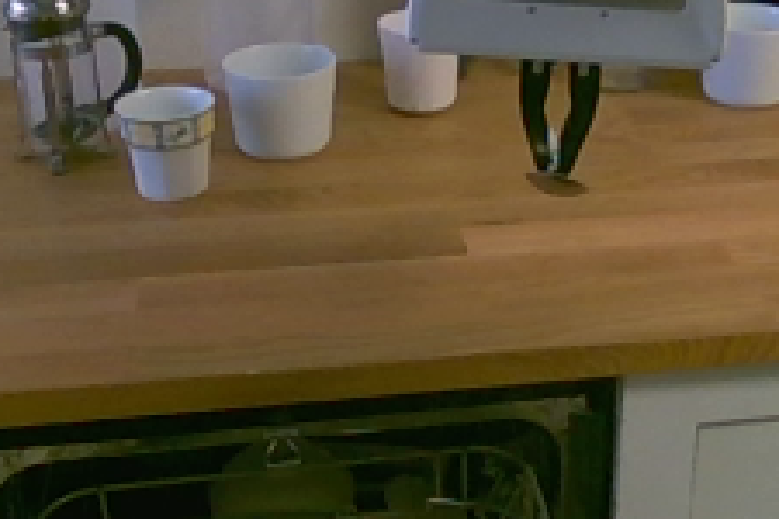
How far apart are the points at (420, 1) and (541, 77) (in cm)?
9.4
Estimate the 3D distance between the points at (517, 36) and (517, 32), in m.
0.002
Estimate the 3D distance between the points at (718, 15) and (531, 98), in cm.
13.1
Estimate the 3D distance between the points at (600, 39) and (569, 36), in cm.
1.9
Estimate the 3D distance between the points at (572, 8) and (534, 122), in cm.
8.9
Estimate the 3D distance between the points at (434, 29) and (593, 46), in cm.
10.0
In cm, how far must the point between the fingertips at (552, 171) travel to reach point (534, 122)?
4.7
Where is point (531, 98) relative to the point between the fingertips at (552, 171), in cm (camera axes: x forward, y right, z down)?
-4.4, -1.7, -4.5
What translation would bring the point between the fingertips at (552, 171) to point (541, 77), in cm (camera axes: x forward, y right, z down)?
-5.3, -1.0, -5.8
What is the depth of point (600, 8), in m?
0.849
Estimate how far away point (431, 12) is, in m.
0.858
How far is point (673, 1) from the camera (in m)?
0.845
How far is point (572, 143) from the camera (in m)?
0.913
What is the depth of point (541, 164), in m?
0.924
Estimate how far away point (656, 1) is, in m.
0.846
